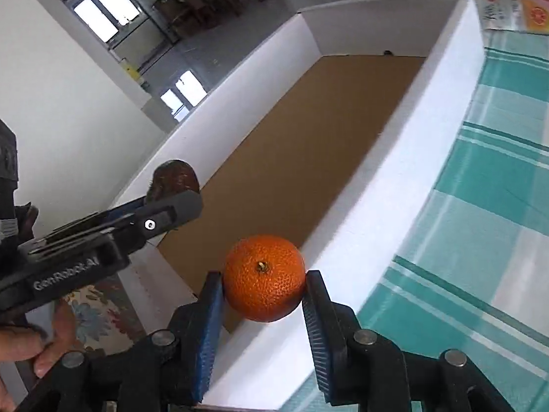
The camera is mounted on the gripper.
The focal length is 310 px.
Tell me the distance between the camera and the big orange. [millimetres]
=> Somewhere near 109 mm.
Any idea how wide the big orange is, in millimetres?
=> Approximately 31 mm.
